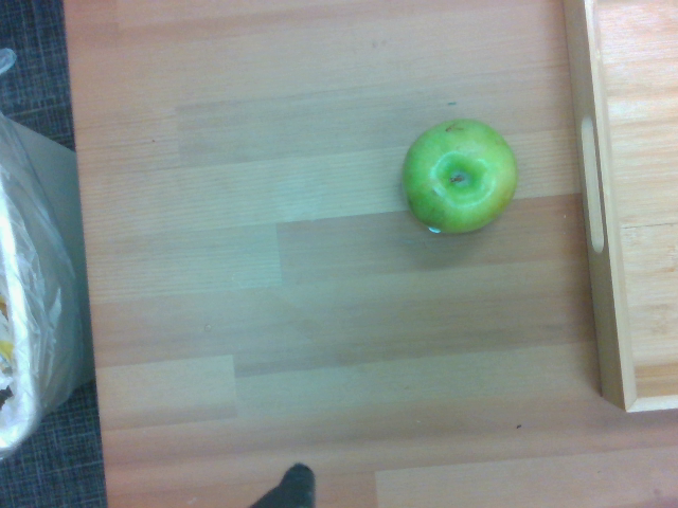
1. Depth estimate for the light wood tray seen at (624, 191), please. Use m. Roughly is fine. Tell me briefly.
0.41 m or so.
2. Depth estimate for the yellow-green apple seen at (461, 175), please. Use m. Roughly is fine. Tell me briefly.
0.36 m or so.
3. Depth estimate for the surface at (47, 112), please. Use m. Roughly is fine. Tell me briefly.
1.05 m or so.
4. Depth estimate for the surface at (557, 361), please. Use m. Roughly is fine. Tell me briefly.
0.41 m or so.
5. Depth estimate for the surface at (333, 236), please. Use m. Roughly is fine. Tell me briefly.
0.41 m or so.
